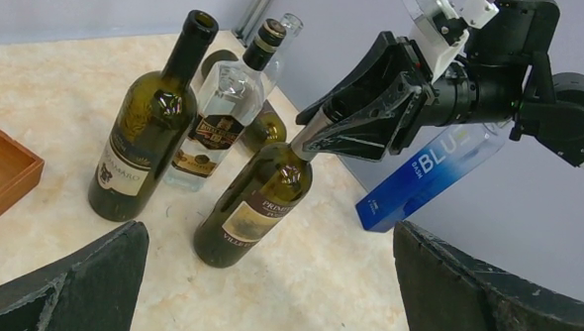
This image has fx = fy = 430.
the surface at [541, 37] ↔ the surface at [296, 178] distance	0.257 meters
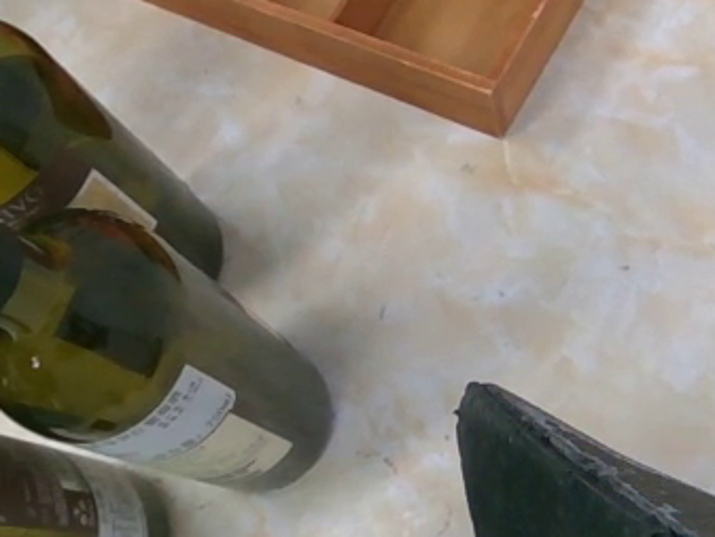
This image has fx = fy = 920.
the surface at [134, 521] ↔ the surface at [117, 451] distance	0.123 meters
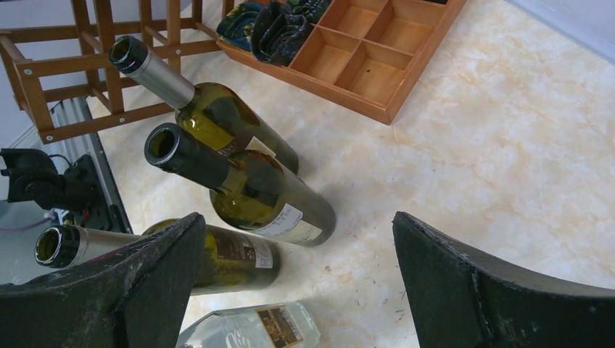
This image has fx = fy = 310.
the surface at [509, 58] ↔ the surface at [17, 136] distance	1.049 meters
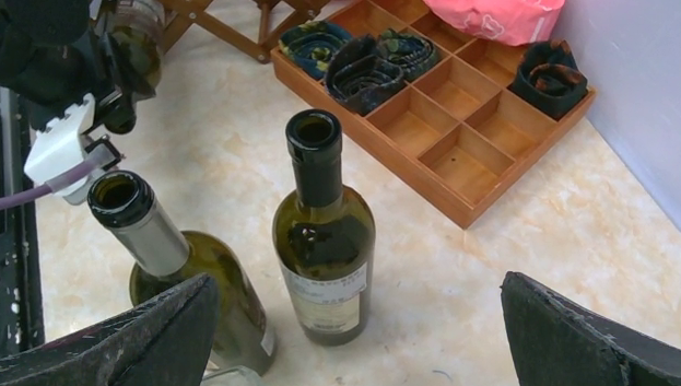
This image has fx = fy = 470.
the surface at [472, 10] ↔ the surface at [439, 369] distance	0.451 meters
